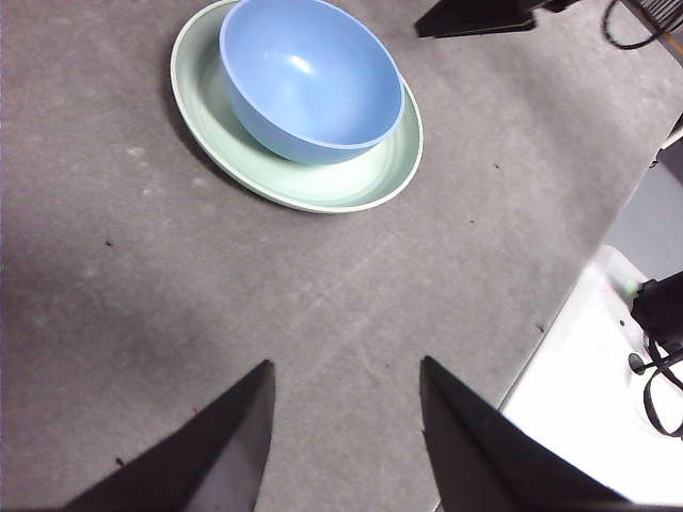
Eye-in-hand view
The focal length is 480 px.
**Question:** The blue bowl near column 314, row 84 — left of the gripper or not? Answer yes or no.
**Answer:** yes

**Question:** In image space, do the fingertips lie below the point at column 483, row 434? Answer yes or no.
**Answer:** No.

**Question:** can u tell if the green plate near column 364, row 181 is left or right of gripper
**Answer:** Pretty sure it's right.

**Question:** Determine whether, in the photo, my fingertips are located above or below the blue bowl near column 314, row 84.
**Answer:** In the photo, the fingertips are below the blue bowl near column 314, row 84.

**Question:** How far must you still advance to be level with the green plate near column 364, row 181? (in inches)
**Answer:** 11.0 inches from the fingertips.

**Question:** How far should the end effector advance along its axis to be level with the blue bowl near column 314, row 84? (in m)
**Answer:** 0.327 meters ahead.

